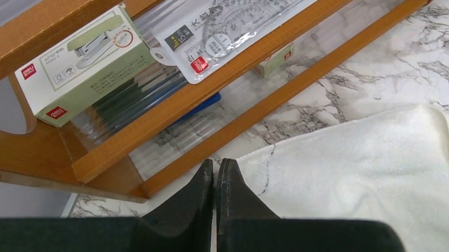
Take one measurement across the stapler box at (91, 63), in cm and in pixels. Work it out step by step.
Physical span ≈ 10.9 cm
Endpoints: (29, 104), (138, 34)
Apparent span = sqrt((138 - 29)^2 + (104 - 34)^2) = 130 px
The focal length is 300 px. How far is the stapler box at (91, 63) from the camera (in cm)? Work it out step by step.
Distance = focal length * physical span / apparent span = 300 * 10.9 / 130 = 25.2 cm
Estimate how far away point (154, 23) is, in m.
0.292
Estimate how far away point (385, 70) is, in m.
0.405
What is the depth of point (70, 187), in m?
0.237
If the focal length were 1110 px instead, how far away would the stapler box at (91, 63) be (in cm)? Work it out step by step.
Distance = focal length * physical span / apparent span = 1110 * 10.9 / 130 = 93.1 cm
